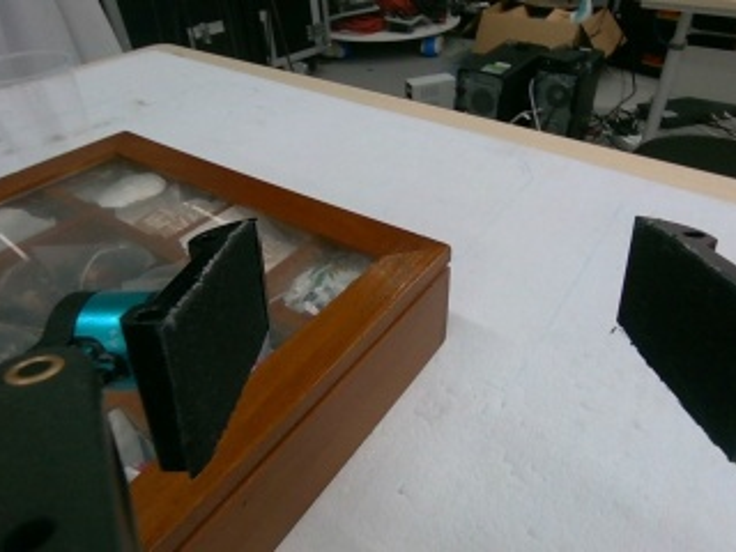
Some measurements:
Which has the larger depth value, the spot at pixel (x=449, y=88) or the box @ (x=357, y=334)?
spot at pixel (x=449, y=88)
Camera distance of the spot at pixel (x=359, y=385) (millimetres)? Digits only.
199
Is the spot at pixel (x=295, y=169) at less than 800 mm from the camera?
Yes.
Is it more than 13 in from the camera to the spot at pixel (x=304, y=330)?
No.
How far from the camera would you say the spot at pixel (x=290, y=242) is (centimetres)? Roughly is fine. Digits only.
25
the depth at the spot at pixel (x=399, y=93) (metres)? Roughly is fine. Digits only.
2.47
